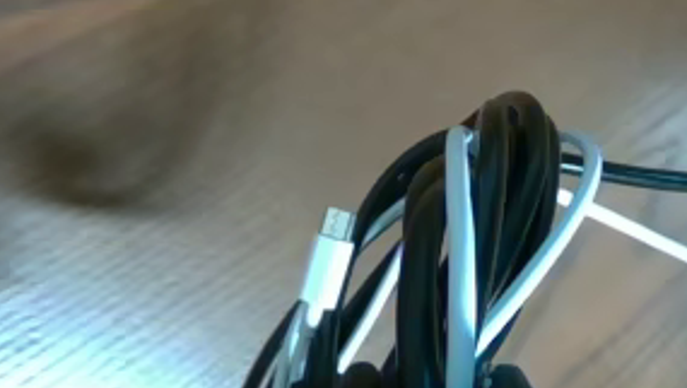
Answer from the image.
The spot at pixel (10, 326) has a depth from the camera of 24 centimetres.
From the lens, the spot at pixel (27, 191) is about 24 centimetres away.
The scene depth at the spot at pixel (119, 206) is 25 centimetres.
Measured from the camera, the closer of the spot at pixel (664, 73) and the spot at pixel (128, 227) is the spot at pixel (128, 227).
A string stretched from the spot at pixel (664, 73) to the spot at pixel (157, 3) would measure 26 centimetres.
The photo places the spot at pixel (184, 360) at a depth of 27 centimetres.
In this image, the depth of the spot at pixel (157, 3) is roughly 25 centimetres.
